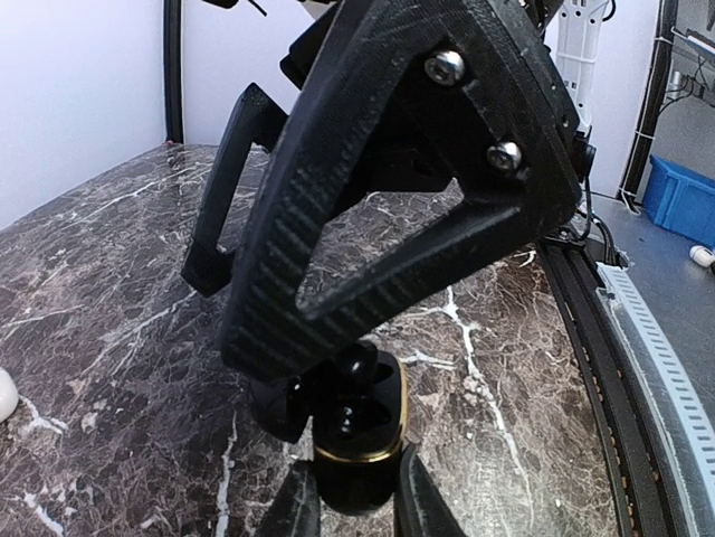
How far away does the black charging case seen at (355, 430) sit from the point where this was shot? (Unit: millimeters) About 83 millimeters from the camera.
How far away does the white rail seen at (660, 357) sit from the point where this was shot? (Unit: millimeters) About 269 millimeters from the camera.
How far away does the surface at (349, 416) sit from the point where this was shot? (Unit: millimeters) About 86 millimeters from the camera.
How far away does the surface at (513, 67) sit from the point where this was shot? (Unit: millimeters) About 58 millimeters from the camera.
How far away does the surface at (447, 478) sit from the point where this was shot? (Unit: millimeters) About 189 millimeters from the camera.
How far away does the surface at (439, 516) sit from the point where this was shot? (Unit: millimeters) About 63 millimeters from the camera.
